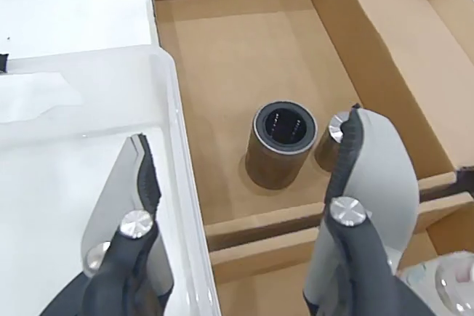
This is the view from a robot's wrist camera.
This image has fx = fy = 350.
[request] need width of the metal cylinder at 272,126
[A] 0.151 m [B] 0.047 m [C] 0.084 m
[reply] [B] 0.047 m
